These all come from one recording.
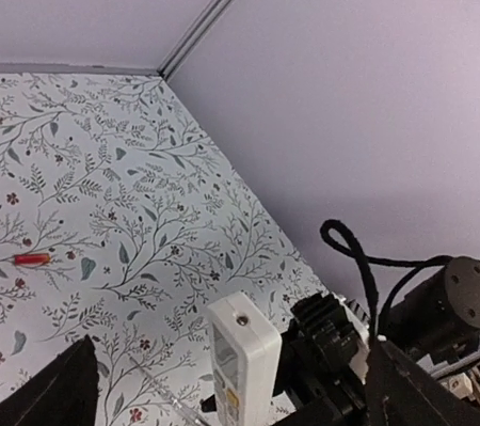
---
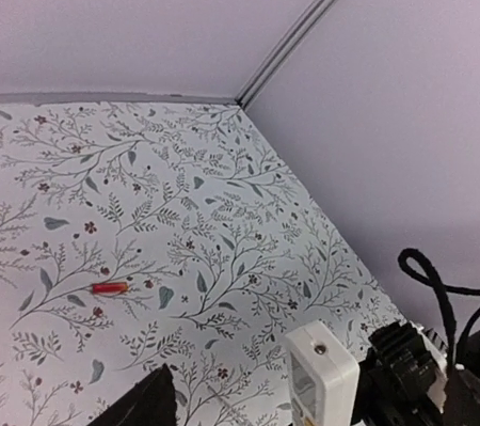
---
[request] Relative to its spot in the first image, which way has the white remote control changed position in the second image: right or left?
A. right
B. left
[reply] A. right
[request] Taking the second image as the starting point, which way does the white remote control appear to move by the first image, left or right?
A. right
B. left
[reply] B. left
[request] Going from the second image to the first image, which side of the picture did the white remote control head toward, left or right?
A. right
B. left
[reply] B. left
